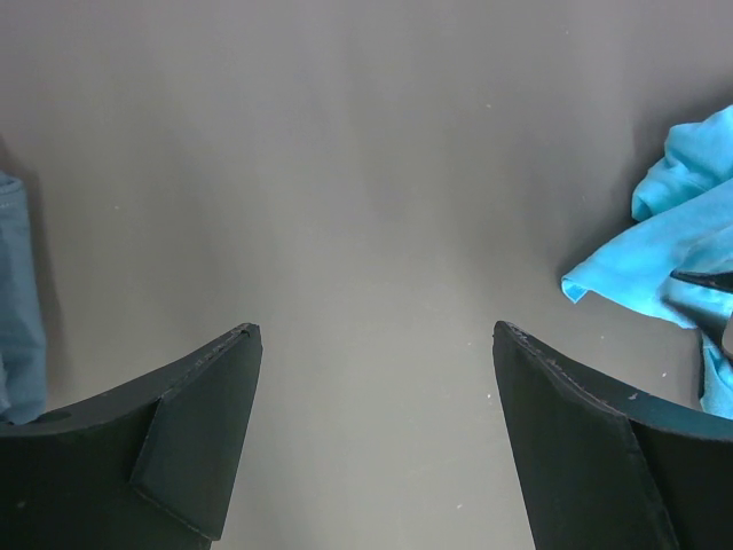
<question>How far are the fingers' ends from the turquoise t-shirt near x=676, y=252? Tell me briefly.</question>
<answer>The turquoise t-shirt near x=676, y=252 sits 24.5 cm from the gripper's fingertips.</answer>
